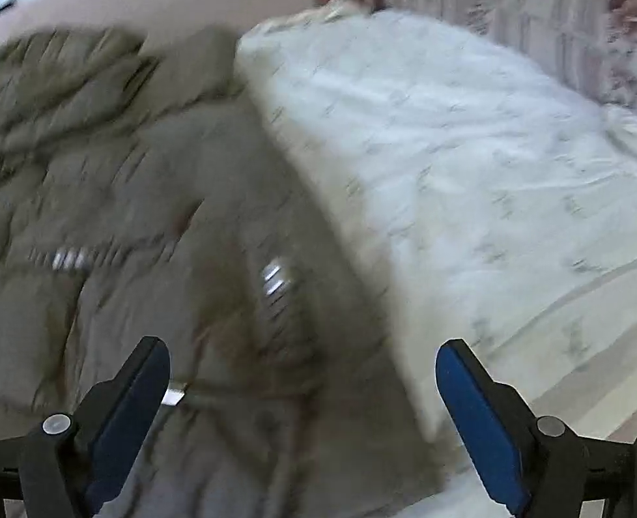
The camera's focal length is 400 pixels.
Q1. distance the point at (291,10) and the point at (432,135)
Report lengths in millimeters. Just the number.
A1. 468

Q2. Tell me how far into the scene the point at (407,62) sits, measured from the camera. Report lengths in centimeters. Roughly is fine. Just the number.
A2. 43

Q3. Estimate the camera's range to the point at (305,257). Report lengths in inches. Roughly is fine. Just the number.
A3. 7

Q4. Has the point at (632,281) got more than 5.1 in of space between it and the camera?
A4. Yes

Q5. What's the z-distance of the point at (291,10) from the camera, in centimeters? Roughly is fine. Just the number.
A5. 60

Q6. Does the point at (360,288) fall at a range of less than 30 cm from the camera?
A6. Yes

